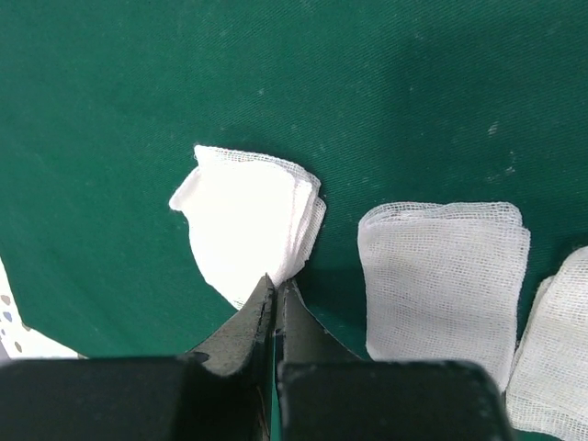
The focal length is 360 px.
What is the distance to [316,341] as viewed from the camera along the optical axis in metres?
0.083

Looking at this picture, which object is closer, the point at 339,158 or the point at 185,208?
the point at 339,158

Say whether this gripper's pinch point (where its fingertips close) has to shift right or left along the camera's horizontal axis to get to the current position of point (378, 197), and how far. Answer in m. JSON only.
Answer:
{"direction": "right", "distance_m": 0.034}

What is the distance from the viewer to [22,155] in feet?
0.703

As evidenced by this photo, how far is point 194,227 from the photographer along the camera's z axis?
0.496ft

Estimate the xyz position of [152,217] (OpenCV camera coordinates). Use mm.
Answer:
(-72, -3, 175)

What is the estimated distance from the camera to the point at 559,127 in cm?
8.8

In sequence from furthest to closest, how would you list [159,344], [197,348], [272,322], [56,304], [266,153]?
[56,304], [159,344], [266,153], [272,322], [197,348]

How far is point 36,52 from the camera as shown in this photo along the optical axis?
17.3cm

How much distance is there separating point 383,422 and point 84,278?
0.252 meters

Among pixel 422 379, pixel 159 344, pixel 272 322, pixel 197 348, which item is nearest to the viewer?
pixel 422 379

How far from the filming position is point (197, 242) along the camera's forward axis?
0.505 ft

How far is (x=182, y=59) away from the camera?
0.134m

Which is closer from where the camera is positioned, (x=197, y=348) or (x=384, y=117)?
(x=197, y=348)

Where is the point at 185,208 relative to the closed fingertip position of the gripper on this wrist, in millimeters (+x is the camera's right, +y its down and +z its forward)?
(-39, -31, 0)

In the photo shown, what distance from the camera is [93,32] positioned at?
0.150m

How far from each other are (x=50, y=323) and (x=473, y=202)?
1.074 ft

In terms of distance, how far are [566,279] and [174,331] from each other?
0.607 feet

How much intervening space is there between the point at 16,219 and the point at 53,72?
0.131m

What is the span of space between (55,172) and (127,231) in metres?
0.060

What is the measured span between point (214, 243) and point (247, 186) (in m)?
0.033

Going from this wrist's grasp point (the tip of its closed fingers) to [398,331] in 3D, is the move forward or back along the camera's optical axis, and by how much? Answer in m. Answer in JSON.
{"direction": "back", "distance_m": 0.019}

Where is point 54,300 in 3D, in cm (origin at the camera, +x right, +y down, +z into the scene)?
(-18.6, 5.9, 26.9)

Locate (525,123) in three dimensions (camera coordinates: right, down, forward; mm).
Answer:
(58, -26, 91)

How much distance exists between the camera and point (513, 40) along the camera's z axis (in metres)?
0.086

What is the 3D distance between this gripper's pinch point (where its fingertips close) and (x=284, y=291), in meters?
0.022

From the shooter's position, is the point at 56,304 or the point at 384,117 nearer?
the point at 384,117
